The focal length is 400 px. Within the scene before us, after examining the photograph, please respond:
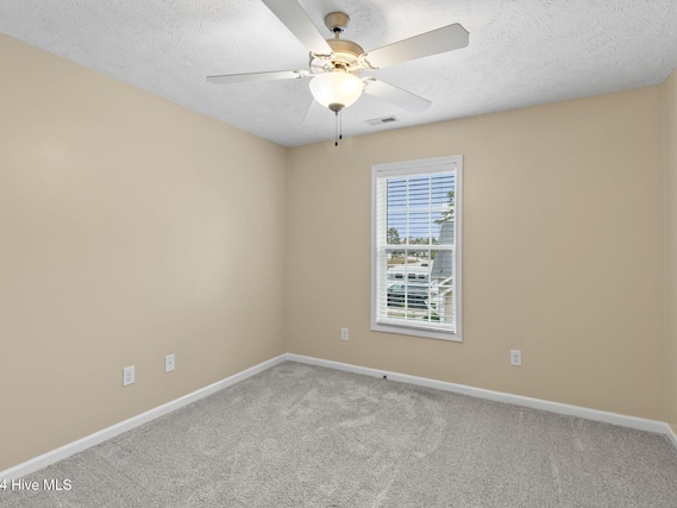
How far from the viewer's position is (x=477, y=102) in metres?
3.09

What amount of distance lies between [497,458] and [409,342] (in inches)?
55.5

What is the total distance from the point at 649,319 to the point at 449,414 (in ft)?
5.12

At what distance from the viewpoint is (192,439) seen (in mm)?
2705

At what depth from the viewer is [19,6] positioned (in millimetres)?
1986

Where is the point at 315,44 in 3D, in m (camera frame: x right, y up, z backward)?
(-0.10, 0.91, -1.74)

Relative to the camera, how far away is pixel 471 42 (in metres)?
2.23

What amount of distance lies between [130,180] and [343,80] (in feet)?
5.99

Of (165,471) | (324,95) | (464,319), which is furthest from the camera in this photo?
(464,319)

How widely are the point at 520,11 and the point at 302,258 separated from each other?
9.84ft

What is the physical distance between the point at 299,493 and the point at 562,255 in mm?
2482

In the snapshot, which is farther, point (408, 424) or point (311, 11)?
point (408, 424)

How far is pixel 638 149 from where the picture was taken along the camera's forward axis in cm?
279

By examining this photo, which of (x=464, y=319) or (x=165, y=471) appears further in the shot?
(x=464, y=319)

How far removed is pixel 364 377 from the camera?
12.8ft

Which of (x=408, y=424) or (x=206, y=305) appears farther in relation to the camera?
(x=206, y=305)

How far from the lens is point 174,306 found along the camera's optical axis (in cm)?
320

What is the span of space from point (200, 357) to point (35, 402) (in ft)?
4.01

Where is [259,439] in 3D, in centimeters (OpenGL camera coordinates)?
(-53, -125, -270)

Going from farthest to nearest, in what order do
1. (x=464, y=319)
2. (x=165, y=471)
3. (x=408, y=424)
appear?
(x=464, y=319)
(x=408, y=424)
(x=165, y=471)

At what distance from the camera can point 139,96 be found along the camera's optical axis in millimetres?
2904

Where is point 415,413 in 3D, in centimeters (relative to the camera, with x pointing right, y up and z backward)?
(60, -123, -310)

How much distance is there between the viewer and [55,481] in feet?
7.44
